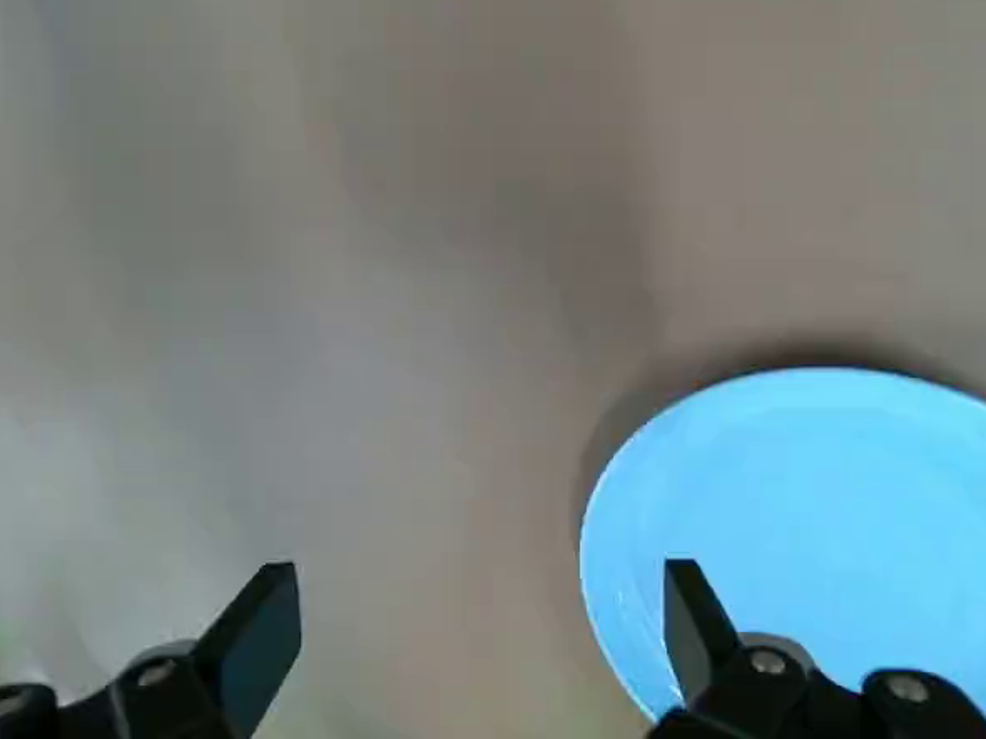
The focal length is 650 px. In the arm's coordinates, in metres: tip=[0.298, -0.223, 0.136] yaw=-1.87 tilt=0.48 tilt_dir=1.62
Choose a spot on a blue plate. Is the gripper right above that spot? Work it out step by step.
Blue plate: at (863, 514)
Going straight down, the gripper lands at: (644, 388)
Offset right in the picture ~ 0.088 m
Offset up in the picture ~ -0.036 m
Picture right, in the arm's axes = (cos(yaw), sin(yaw)) = (cos(-1.87), sin(-1.87)) = (-0.295, -0.956)
Picture up, in the arm's axes = (-sin(yaw), cos(yaw)) = (0.956, -0.295)
Move = offset right * picture right + offset up * picture up = 0.088 * (-0.295, -0.956) + (-0.036) * (0.956, -0.295) = (-0.060, -0.074) m
New position = tip + move = (0.298, -0.223) + (-0.060, -0.074) = (0.238, -0.297) m
Length of the move = sqrt((-0.060)**2 + (-0.074)**2) = 0.095 m
Lined up (within 0.02 m)? 0.095 >= 0.02, so no
